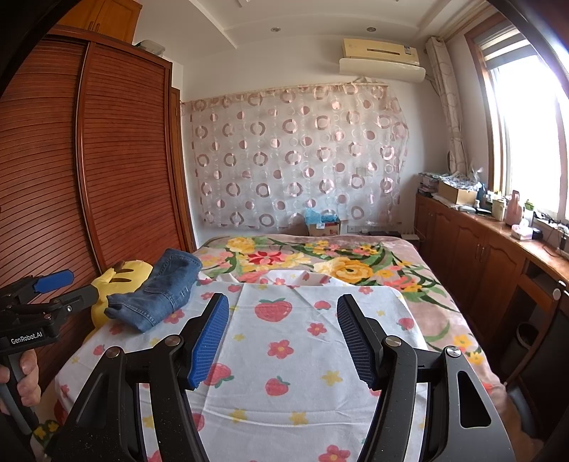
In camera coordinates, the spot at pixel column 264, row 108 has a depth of 1.93 m.
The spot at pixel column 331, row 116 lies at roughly 1.88 m from the camera.
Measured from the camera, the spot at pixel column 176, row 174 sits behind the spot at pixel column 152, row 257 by 0.22 m.
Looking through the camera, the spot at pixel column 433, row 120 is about 1.68 m away.
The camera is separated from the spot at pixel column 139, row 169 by 0.99 m.
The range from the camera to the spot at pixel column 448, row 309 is 0.71 m.
